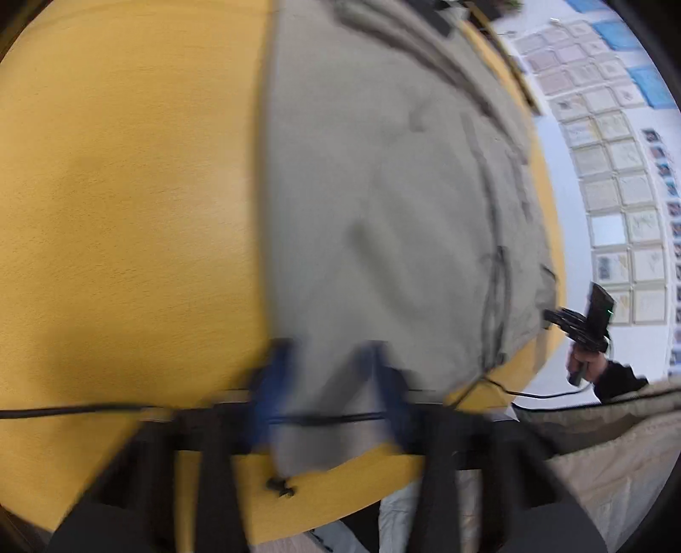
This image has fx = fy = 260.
Prompt: What's the range from the camera to point 413,414? In inches, please. Reply in plain English.
Response: Around 2.9 inches.

Prompt: What's the range from the camera to the jacket located at 383,204? In inches, please. Reply in plain English.
Response: Around 5.9 inches.

Prompt: What's the range from the camera to point 530,360? In inches, please. Reply in plain English.
Response: Around 12.4 inches.

Prompt: What's the range from the camera to point 167,179? In inches, please. Reply in plain English.
Response: Around 3.7 inches.

Prompt: What's the range from the camera to point 459,346? In inches, please. Reply in plain English.
Response: Around 7.5 inches.

Prompt: What's the range from the camera to point 421,256? In inches, please. Reply in plain English.
Response: Around 6.5 inches.

